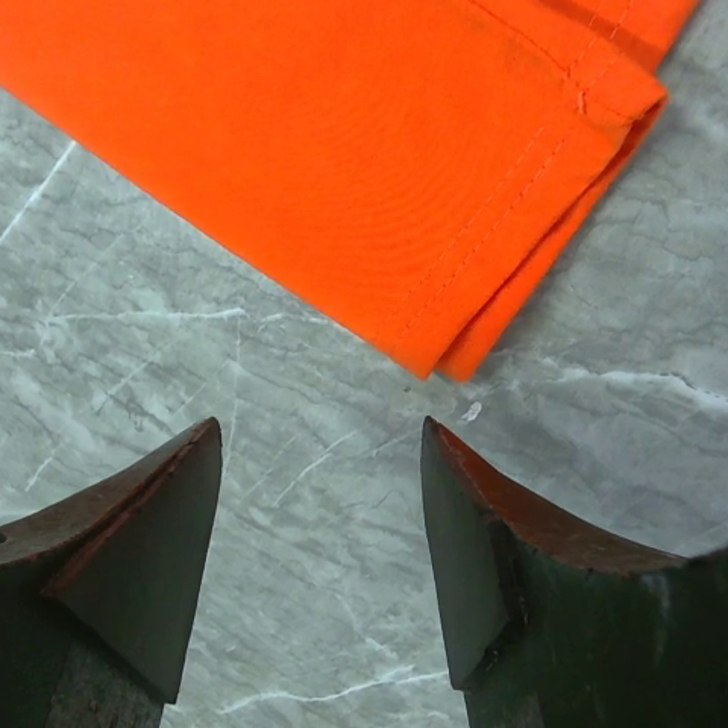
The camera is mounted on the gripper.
Q: The orange t-shirt at column 404, row 158 on the left side of the tool?
a: No b: Yes
A: a
Q: Along the line the hand is pointing, how far ahead of the fingertips does the orange t-shirt at column 404, row 158 lie?
a: 2.9cm b: 6.2cm
A: b
